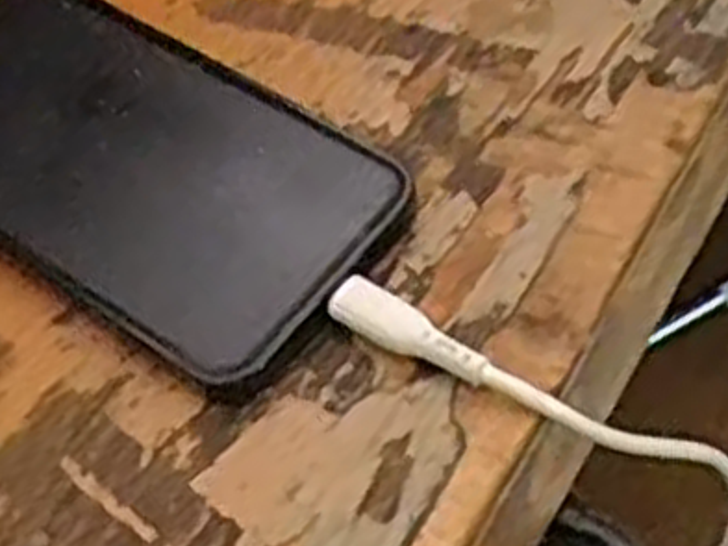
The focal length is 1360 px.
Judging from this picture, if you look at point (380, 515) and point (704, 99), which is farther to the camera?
point (704, 99)

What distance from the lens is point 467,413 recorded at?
0.30 m

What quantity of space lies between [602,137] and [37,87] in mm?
148

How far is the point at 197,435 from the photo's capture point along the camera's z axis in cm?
30.5

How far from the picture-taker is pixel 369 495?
0.946ft

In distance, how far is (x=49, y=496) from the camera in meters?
0.30

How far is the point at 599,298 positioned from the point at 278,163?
3.33 inches

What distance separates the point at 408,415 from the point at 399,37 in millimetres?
114

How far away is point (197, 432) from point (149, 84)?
0.325 feet

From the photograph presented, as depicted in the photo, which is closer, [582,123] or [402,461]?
[402,461]

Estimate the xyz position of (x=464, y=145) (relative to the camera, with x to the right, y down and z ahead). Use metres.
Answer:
(0.025, -0.032, 0.341)

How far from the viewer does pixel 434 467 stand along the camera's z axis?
0.29m

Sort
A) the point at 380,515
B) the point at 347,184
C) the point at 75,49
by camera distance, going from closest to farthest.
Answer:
the point at 380,515
the point at 347,184
the point at 75,49

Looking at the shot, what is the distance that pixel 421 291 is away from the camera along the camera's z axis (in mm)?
317

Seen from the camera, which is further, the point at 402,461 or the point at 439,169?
the point at 439,169

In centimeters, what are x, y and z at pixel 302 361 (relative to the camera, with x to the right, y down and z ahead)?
(-1.4, 2.0, 31.0)

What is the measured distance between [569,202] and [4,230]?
0.453 ft

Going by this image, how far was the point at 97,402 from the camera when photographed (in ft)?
1.02

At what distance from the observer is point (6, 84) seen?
1.187 feet

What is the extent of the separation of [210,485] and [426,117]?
0.11m

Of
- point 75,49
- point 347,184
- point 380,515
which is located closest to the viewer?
point 380,515

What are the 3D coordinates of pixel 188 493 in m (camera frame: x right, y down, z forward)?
(-0.038, 0.047, 0.297)

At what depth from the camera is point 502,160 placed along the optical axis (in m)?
0.33
